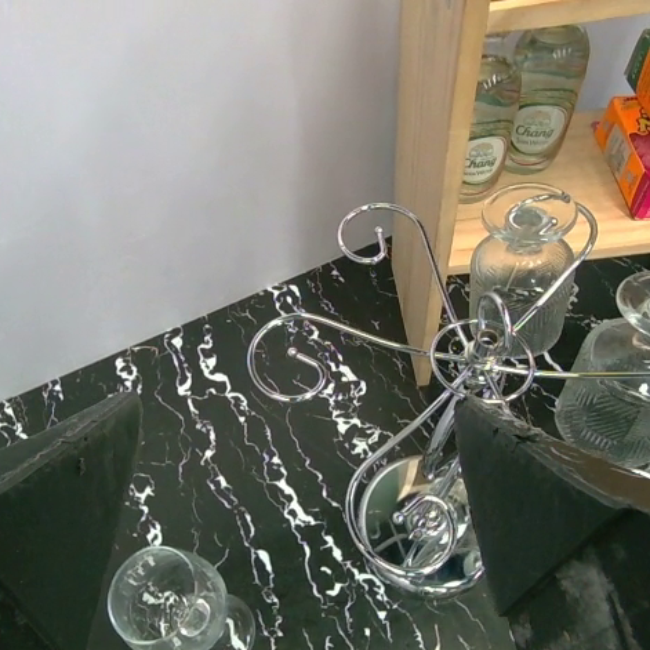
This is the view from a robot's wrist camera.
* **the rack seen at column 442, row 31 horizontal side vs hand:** right
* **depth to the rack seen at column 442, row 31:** 36 cm
